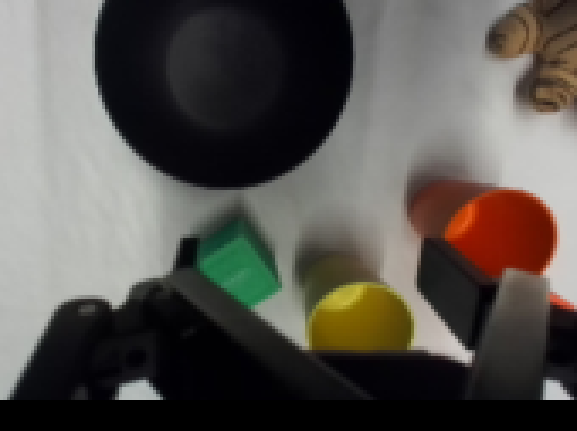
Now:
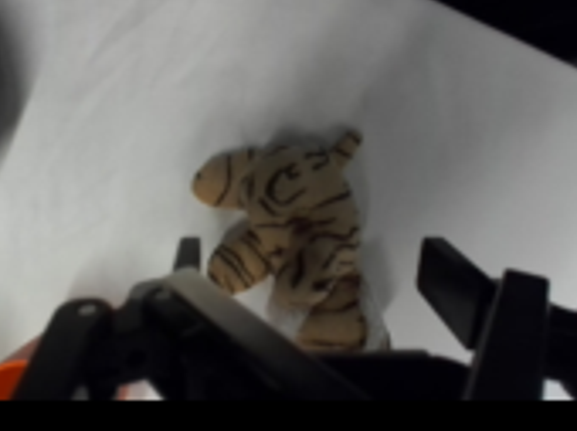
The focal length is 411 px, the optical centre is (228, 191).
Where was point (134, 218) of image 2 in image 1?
[439, 101]
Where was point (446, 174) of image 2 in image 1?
out of view
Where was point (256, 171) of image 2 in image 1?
[548, 9]
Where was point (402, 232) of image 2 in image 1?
out of view
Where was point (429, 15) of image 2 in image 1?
out of view
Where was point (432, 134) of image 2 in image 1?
out of view
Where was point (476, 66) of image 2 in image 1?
out of view
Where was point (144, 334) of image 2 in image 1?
on the gripper
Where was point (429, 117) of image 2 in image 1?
out of view
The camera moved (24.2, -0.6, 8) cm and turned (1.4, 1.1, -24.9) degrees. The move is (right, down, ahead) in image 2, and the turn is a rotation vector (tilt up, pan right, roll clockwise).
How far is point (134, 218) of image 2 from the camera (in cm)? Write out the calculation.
Match in image 1: (439, 101)
Lens distortion: small
Corrected for the turn = (439, 101) rotated by (-1.4, -1.1, 24.9) degrees = (445, 206)
Shift in x = 445 - 134 = 311 px
Pixels from centre = 445 - 228 = 217 px
Depth = (focal length × move right - pixels from centre × move ahead) / shift = (411 × 24.2 - 217 × 8) / 311 = (9946.2 - 1736) / 311 = 8210.2 / 311 = 26.4 cm
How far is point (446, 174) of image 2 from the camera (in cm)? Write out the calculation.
Match in image 1: out of view, so can't triangulate
Estimated depth ≈ 24.2 cm
